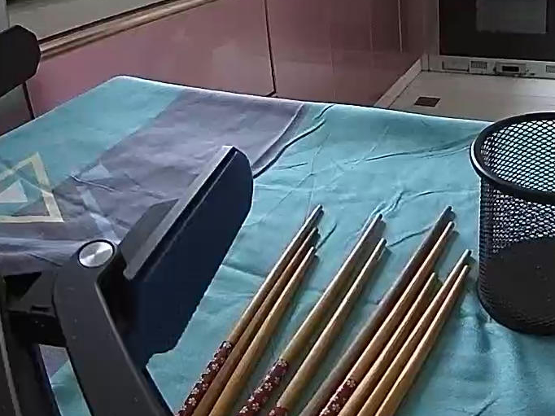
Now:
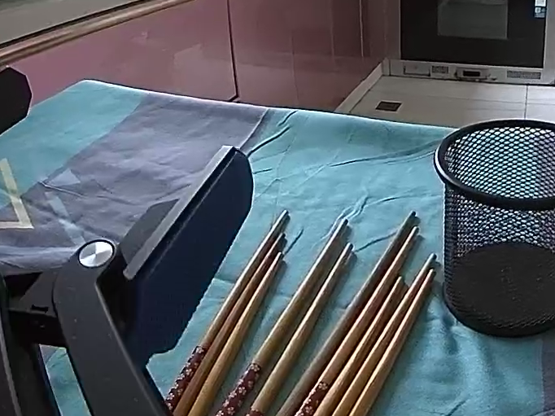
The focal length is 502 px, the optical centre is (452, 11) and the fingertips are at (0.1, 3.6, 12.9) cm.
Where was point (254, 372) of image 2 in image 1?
[281, 368]
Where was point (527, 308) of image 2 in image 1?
out of view
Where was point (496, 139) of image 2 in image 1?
[534, 132]
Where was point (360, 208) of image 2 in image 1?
[396, 202]
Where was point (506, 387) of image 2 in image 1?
[538, 386]
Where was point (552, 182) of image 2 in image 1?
out of view
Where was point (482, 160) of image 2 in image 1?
[520, 154]
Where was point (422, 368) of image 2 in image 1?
[453, 366]
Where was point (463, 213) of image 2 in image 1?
[498, 208]
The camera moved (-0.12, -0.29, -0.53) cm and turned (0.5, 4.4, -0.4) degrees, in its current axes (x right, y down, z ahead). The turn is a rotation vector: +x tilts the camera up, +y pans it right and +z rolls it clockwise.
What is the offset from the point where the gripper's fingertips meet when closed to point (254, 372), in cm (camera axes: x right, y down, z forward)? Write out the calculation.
In image 1: (281, 368)
Lens distortion: too large to triangulate
Depth by eye ~ 18.5 cm
Right of the camera ~ -9.8 cm
Down from the camera ~ 17.8 cm
From the fingertips = (right, down, depth) - fingertips = (-9.8, 17.8, 18.5) - (0.1, 3.6, 12.9) = (-9.9, 14.2, 5.6) cm
Is that point where the fingertips would close? no
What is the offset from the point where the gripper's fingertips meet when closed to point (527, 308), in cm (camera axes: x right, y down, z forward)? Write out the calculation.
In image 1: out of view, so can't triangulate
Depth by eye ~ 22.6 cm
Right of the camera ~ 3.9 cm
Down from the camera ~ 15.5 cm
From the fingertips = (right, down, depth) - fingertips = (3.9, 15.5, 22.6) - (0.1, 3.6, 12.9) = (3.8, 11.9, 9.7) cm
Is that point where the fingertips would close? no
